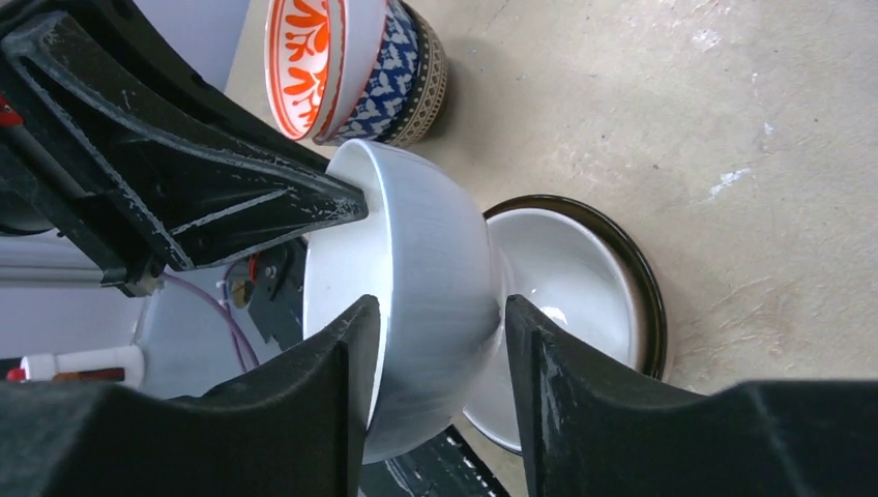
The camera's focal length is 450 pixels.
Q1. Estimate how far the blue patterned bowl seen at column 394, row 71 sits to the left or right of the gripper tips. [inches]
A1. left 1.2 inches

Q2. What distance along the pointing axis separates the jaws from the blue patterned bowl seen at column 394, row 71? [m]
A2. around 0.184 metres

